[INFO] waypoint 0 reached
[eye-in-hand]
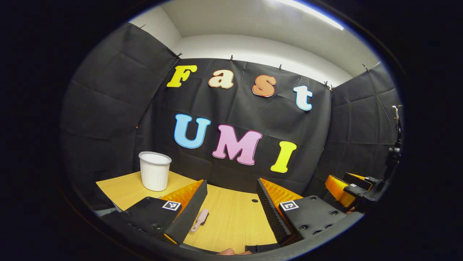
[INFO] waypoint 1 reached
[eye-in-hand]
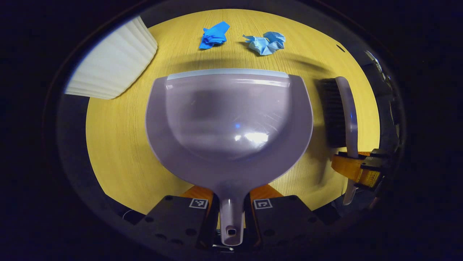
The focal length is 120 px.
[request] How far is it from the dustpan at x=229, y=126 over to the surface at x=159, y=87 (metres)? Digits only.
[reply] 0.121
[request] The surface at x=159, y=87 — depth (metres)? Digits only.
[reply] 0.132
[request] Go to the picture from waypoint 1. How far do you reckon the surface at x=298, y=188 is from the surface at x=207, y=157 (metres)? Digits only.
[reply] 0.173
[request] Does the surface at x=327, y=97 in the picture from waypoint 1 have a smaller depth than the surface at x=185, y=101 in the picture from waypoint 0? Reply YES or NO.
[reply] YES.
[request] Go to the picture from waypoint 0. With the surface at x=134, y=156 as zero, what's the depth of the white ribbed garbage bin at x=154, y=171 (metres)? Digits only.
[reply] -0.340
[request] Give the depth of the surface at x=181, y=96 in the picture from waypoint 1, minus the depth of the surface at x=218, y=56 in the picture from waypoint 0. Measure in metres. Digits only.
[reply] -0.860
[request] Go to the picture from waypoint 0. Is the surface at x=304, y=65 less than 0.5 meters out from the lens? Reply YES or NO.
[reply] NO.
